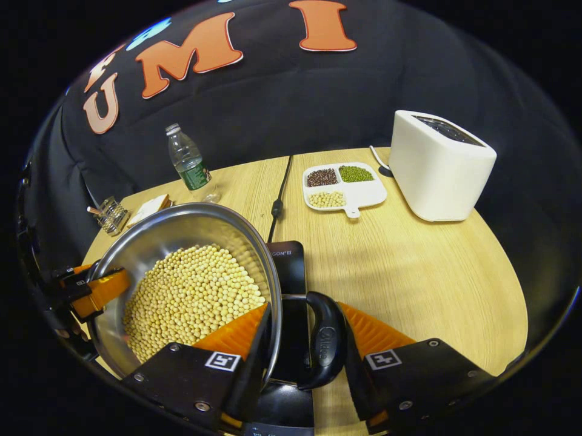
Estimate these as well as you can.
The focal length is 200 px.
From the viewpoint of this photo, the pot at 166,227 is 0.220 m away.
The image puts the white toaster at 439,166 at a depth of 0.193 m.
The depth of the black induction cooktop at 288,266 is 0.209 m.
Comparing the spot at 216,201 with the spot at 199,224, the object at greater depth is the spot at 216,201.
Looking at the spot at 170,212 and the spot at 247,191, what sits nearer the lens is the spot at 170,212.
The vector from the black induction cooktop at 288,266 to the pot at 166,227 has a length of 0.170 m.
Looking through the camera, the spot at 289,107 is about 0.475 m away.
